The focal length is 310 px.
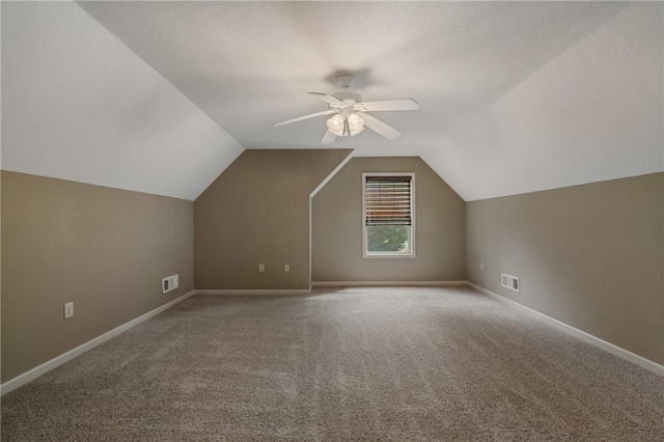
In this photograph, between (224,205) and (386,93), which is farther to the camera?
(224,205)

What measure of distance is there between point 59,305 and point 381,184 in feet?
15.7

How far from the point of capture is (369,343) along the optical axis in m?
3.02

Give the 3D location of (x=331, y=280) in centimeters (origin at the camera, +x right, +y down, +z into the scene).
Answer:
(-1, 110, 571)

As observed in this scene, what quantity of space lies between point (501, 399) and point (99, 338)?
3524 millimetres

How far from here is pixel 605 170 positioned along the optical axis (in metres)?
2.75

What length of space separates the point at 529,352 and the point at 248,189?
168 inches

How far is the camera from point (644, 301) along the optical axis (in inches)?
98.7

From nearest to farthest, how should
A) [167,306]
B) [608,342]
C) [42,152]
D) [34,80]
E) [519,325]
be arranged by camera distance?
[34,80] → [42,152] → [608,342] → [519,325] → [167,306]

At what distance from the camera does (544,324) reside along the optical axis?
3.53 m

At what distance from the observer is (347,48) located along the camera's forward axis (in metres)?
2.11

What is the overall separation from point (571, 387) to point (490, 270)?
282 cm

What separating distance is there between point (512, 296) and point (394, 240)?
2144mm

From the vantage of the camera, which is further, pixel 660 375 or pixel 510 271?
pixel 510 271

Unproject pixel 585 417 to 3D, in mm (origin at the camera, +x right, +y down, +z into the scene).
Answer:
(1540, 1193, 1881)

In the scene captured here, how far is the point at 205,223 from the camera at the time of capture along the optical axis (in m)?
5.09

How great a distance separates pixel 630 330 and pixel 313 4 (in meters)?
3.48

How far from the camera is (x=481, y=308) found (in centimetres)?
419

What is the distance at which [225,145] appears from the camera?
441 centimetres

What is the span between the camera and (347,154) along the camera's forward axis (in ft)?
16.4

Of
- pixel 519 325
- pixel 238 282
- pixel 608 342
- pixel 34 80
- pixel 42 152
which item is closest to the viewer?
pixel 34 80

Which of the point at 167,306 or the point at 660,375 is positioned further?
the point at 167,306

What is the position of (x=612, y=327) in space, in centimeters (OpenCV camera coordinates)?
(251, 95, 277)
